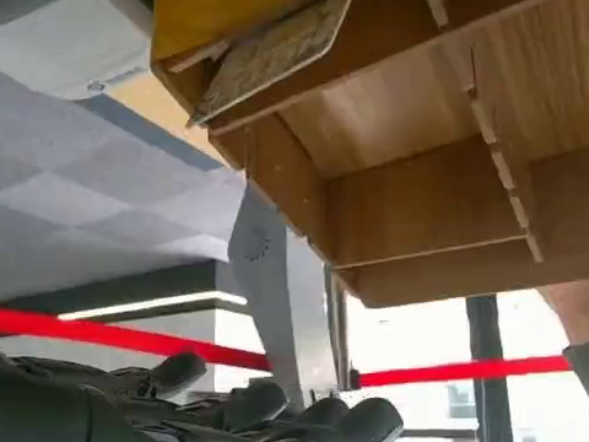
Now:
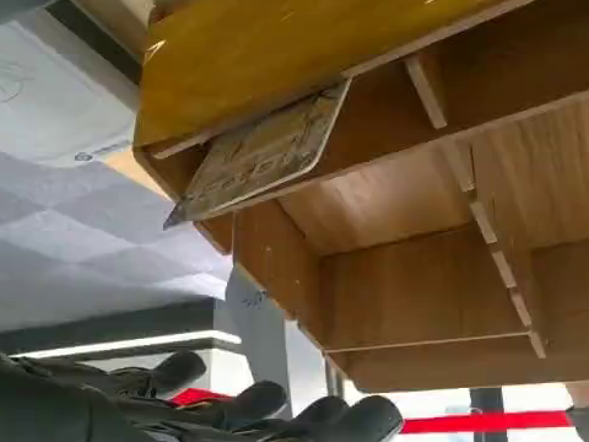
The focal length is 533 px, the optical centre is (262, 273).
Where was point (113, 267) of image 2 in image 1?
[114, 230]
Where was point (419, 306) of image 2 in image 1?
[421, 218]
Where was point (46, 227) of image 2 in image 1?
[47, 192]
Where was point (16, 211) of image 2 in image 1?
[15, 176]
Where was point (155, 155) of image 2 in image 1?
[171, 69]
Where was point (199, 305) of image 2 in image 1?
[201, 266]
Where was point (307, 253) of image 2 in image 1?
[314, 175]
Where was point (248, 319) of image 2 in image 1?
[251, 274]
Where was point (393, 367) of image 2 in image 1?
[397, 281]
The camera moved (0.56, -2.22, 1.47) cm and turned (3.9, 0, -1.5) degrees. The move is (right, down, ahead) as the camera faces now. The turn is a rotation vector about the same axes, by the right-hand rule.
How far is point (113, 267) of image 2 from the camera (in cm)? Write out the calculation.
Match in image 1: (114, 230)
Lens distortion: small
With the camera's turn undone = (114, 230) rotated by (-3.9, 0, 1.5) degrees = (115, 263)
Parallax in y = 263 - 267 = -4 px, too small to triangulate
Estimated depth ≈ 274.5 cm
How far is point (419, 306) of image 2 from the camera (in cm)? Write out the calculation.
Match in image 1: (421, 218)
Lens distortion: small
With the camera's turn undone = (421, 218) rotated by (-3.9, 0, 1.5) degrees = (421, 259)
Parallax in y = 259 - 306 = -47 px
Pixels from centre = 259 - 273 = -14 px
Depth = (focal length × move down - pixels from centre × move ahead) / parallax = (533 × (-2.22) - (-14) × 1.47) / (-47) = (-1183.26 - (-20.58)) / (-47) = -1162.68 / (-47) = 24.7 cm
